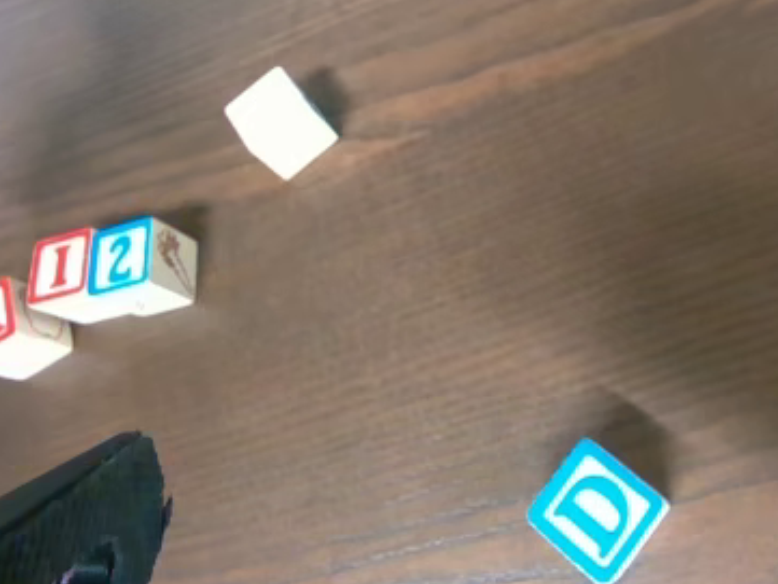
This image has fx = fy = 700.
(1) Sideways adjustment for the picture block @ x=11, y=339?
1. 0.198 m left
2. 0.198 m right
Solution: 1.
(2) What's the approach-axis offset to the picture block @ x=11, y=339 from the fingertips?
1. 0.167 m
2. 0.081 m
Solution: 1.
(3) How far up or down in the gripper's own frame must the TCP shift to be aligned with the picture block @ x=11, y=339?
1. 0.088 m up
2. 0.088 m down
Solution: 2.
